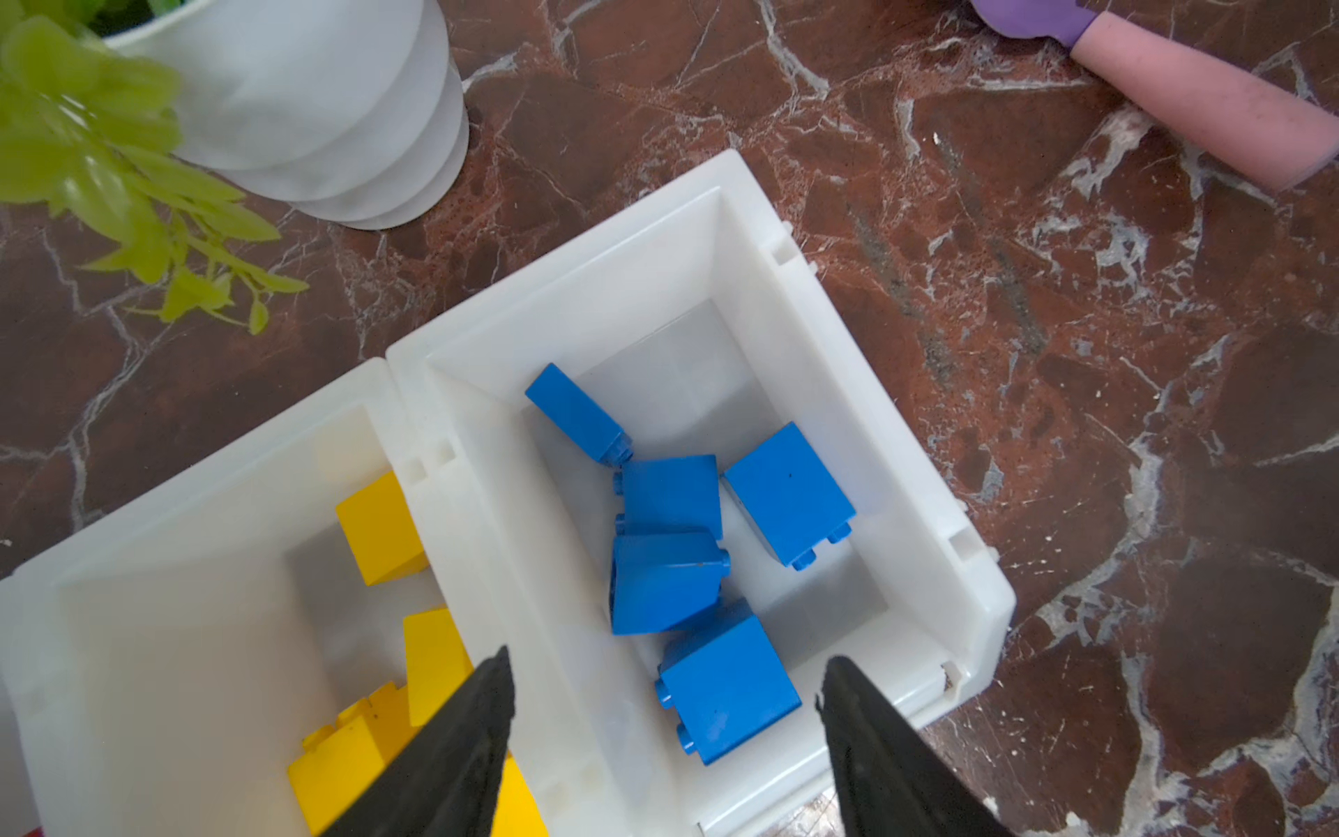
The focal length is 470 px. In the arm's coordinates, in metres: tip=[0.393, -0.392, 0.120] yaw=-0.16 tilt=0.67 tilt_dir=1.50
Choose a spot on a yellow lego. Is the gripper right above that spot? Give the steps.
Yellow lego: pixel (379, 530)
Where the gripper would land: (678, 610)
Gap right in the picture ≈ -0.112 m
Gap up in the picture ≈ 0.028 m
Picture right, in the arm's axes = (cos(yaw), sin(yaw)) = (cos(-0.16), sin(-0.16)) = (0.987, -0.159)
Picture up, in the arm's axes = (-sin(yaw), cos(yaw)) = (0.159, 0.987)
Move = gap right · picture right + gap up · picture up = -0.112 · (0.987, -0.159) + 0.028 · (0.159, 0.987) = (-0.106, 0.045) m
Target = tip + move = (0.393, -0.392) + (-0.106, 0.045) = (0.287, -0.347) m
Distance to move = √((-0.106)² + 0.045²) = 0.115 m
Lined up (within 0.02 m)? 0.115 ≥ 0.02, so no
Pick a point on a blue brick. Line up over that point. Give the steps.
Blue brick: pixel (727, 687)
Where the gripper would land: (678, 610)
Gap right in the picture ≈ 0.017 m
Gap up in the picture ≈ -0.023 m
Picture right, in the arm's axes = (cos(yaw), sin(yaw)) = (cos(-0.16), sin(-0.16)) = (0.987, -0.159)
Picture up, in the arm's axes = (-sin(yaw), cos(yaw)) = (0.159, 0.987)
Move = gap right · picture right + gap up · picture up = 0.017 · (0.987, -0.159) + (-0.023) · (0.159, 0.987) = (0.013, -0.025) m
Target = tip + move = (0.393, -0.392) + (0.013, -0.025) = (0.406, -0.417) m
Distance to move = √(0.013² + (-0.025)²) = 0.028 m
Lined up before the move (within 0.02 m)? 0.028 ≥ 0.02, so no
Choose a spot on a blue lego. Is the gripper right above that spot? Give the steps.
Blue lego: pixel (788, 492)
Where the gripper would land: (678, 610)
Gap right in the picture ≈ 0.040 m
Gap up in the picture ≈ 0.039 m
Picture right, in the arm's axes = (cos(yaw), sin(yaw)) = (cos(-0.16), sin(-0.16)) = (0.987, -0.159)
Picture up, in the arm's axes = (-sin(yaw), cos(yaw)) = (0.159, 0.987)
Move = gap right · picture right + gap up · picture up = 0.040 · (0.987, -0.159) + 0.039 · (0.159, 0.987) = (0.046, 0.032) m
Target = tip + move = (0.393, -0.392) + (0.046, 0.032) = (0.439, -0.360) m
Distance to move = √(0.046² + 0.032²) = 0.056 m
Lined up (within 0.02 m)? 0.056 ≥ 0.02, so no
